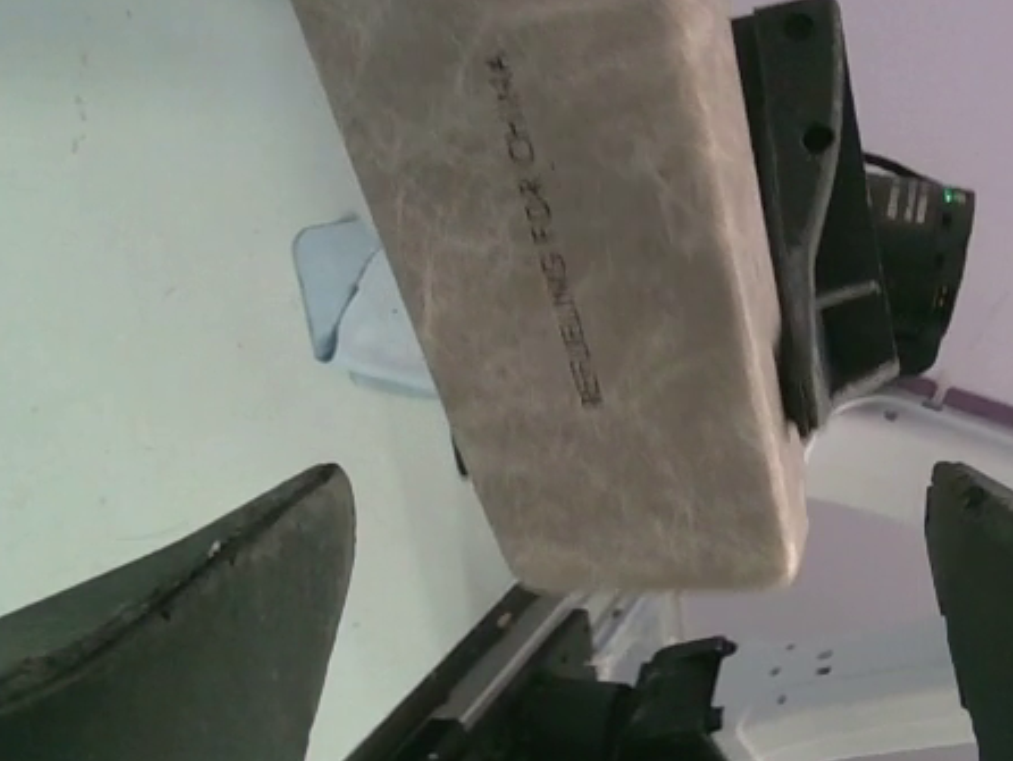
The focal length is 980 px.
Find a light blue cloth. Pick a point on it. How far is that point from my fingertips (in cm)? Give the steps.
Where the fingertips would meet: pixel (637, 481), depth ≈ 14.9 cm
Light blue cloth: pixel (357, 325), depth ≈ 47.4 cm
Ahead = object depth - fingertip depth = 47.4 - 14.9 = 32.5 cm
Right of the fingertips ≈ -13.9 cm
Down from the fingertips ≈ -3.7 cm
Straight-line distance = √(ahead² + right² + down²) = √(32.5² + (-13.9)² + (-3.7)²) = 35.5 cm
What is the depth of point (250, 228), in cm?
41.0
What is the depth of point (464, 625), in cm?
56.0
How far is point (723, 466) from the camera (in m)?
0.188
